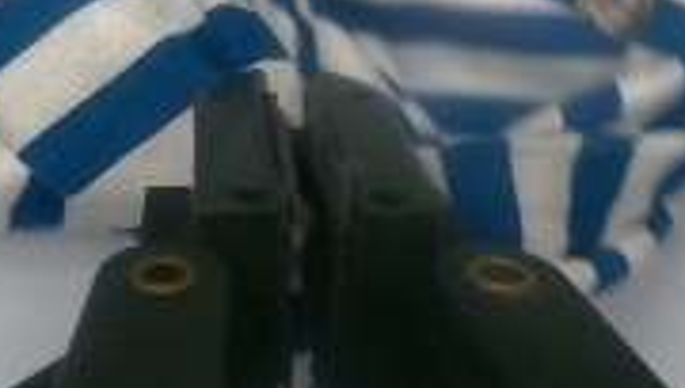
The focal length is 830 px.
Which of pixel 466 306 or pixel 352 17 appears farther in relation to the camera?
pixel 352 17

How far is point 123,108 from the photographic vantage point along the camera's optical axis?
11.9 centimetres

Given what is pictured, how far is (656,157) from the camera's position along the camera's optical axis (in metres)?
0.133

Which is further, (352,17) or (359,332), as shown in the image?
(352,17)

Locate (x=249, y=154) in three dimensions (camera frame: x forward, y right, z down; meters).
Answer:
(0.087, -0.010, -0.004)

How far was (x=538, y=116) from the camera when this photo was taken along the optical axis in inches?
5.44

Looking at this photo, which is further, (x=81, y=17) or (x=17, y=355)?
(x=17, y=355)

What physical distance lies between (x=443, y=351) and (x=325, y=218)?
0.064 feet

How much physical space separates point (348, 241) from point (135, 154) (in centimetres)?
5.1

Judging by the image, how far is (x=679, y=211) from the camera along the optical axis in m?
0.174

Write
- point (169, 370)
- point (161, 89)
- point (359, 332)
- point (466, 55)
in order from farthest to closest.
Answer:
point (466, 55)
point (161, 89)
point (359, 332)
point (169, 370)

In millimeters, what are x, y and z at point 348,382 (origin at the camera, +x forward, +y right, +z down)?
(84, 0, 18)

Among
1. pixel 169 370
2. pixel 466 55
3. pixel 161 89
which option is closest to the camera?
pixel 169 370

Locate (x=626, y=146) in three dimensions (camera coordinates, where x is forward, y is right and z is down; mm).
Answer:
(130, 41, -7)

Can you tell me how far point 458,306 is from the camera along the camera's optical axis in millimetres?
71

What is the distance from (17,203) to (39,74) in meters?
0.029

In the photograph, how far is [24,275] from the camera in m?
0.148

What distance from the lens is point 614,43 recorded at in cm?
14.0

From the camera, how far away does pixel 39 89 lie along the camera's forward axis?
12.0 cm

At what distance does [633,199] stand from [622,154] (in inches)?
0.47

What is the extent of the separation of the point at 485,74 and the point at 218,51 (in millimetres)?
47

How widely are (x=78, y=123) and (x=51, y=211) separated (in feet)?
0.087

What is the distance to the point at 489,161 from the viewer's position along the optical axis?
0.419 feet
